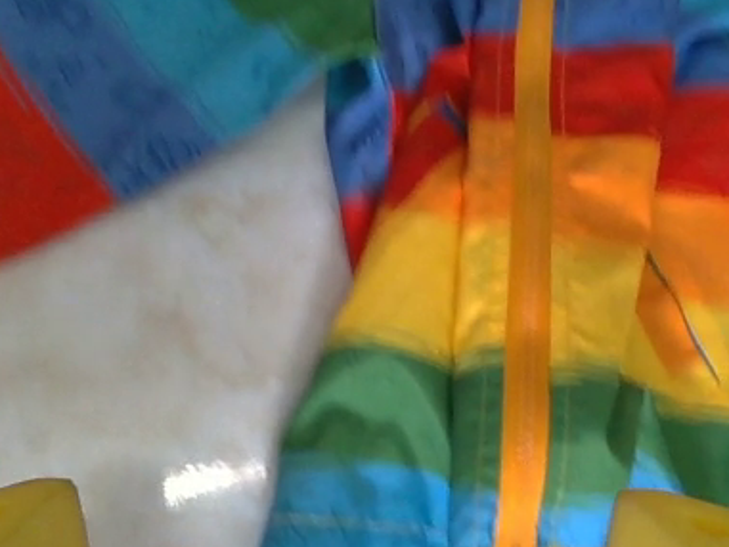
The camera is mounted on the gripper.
How much farther off is pixel column 728, row 438 than pixel column 39, row 272?
6.3cm.

How much farther off is pixel column 603, row 29 than pixel column 345, row 326?
6.0cm.

How far does the camera sit from pixel column 626, row 247?
32.6cm.

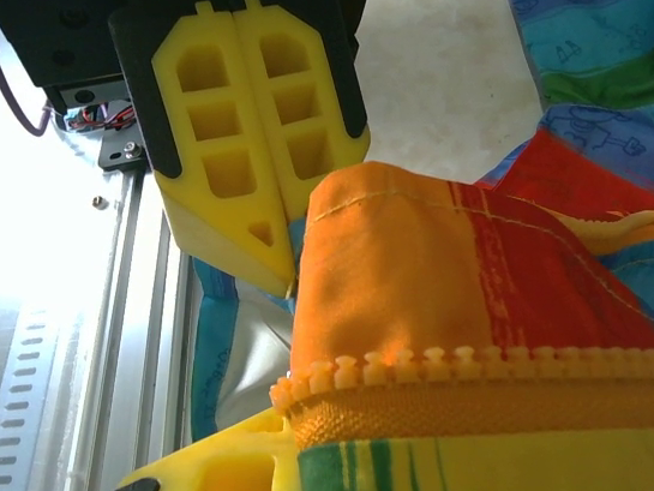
How much farther off is pixel column 465, row 59 than pixel column 145, row 407?
6.1cm.

How far does the camera sit from pixel column 47, row 72?
12.3cm.

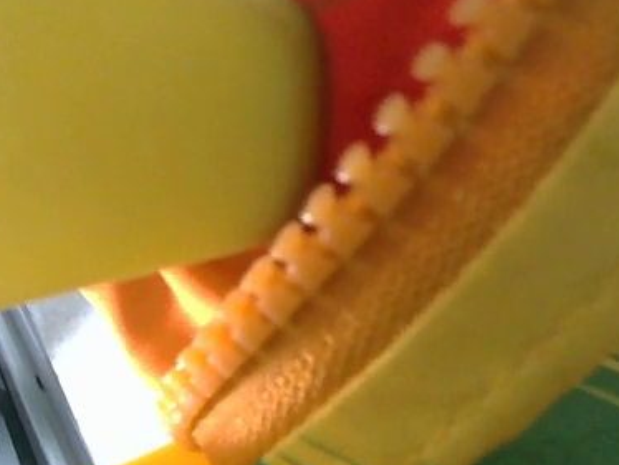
How far does the camera sit from pixel column 22, row 32?
4.1cm.

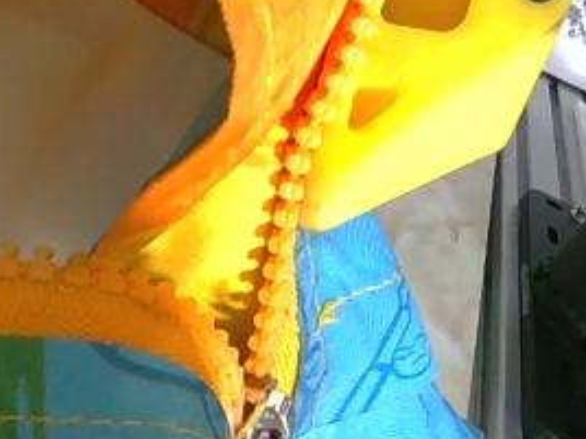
How far does the camera sit from pixel column 455, row 295?
42.2cm.

